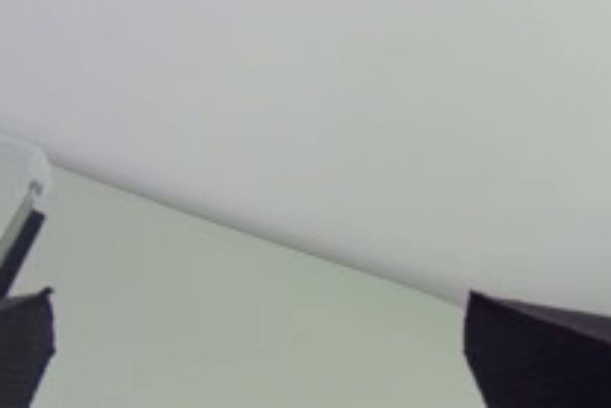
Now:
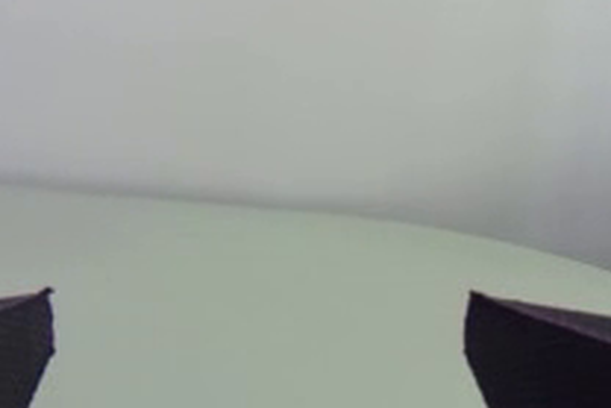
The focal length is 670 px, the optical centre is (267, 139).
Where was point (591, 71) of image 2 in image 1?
out of view
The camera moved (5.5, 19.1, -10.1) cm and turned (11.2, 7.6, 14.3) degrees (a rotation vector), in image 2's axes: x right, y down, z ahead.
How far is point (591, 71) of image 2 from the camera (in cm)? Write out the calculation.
Same point in image 1: out of view, so can't triangulate
Depth by eye ≈ 82.1 cm
